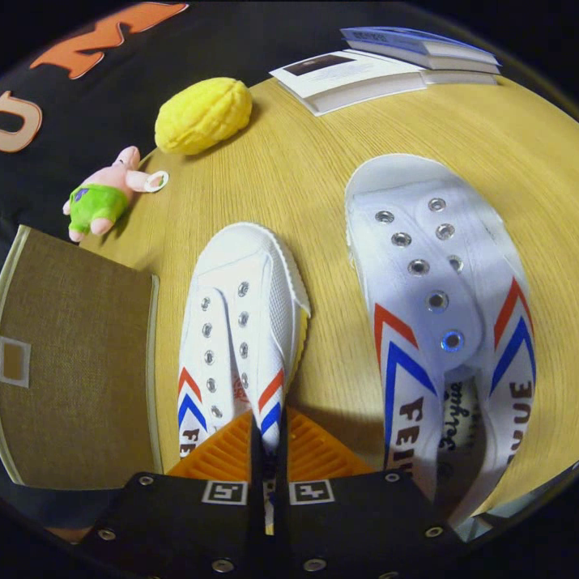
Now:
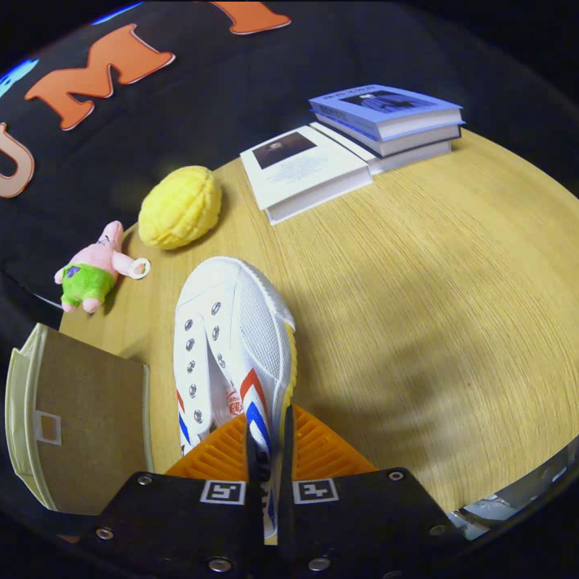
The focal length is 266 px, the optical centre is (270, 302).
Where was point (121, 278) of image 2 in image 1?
[135, 197]
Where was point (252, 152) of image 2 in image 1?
[283, 69]
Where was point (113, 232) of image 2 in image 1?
[128, 156]
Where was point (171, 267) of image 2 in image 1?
[192, 174]
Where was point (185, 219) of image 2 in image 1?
[210, 114]
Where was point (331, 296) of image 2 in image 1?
hidden
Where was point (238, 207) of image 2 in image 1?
[272, 110]
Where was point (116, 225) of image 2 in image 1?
[131, 150]
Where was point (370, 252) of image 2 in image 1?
[442, 138]
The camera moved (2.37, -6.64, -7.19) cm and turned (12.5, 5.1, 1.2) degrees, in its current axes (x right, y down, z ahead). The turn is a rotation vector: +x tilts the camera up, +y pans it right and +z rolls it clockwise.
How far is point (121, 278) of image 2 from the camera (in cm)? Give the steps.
Same point in image 1: (135, 197)
Lens distortion: too large to triangulate
Depth: about 50.9 cm
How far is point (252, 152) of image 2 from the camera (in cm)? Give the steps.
Same point in image 1: (283, 69)
Lens distortion: too large to triangulate
Depth: about 46.8 cm
